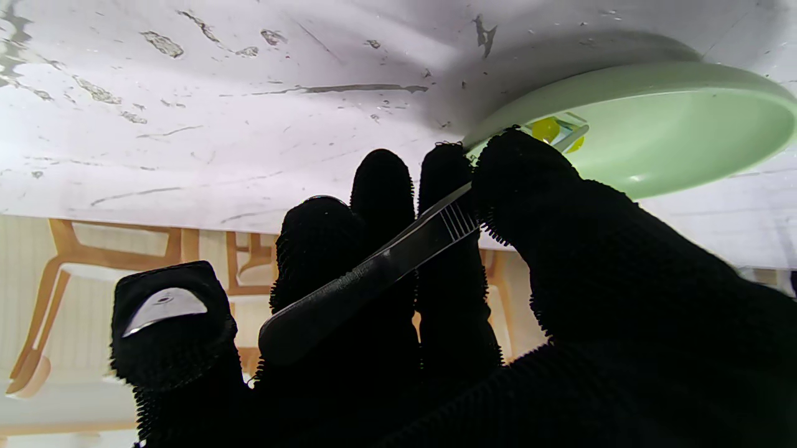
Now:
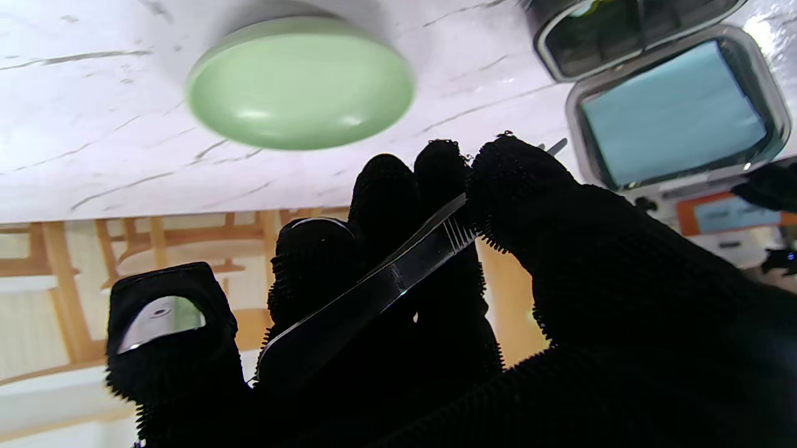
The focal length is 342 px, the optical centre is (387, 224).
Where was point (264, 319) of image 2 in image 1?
hidden
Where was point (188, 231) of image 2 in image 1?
hidden
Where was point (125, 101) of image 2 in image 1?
[352, 136]
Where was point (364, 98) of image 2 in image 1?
[643, 158]
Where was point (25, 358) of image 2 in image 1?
hidden
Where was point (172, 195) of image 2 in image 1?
hidden
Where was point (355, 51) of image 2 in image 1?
[699, 106]
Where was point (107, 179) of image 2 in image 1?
[272, 202]
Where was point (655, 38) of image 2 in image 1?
out of view
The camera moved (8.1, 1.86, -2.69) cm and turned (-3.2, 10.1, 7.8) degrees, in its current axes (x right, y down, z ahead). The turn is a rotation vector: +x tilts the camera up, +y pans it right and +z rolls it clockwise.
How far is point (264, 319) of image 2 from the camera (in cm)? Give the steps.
In image 1: hidden, so can't triangulate
Depth ~ 46.1 cm
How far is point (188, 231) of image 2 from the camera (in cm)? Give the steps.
In image 1: hidden, so can't triangulate
Depth ~ 42.4 cm
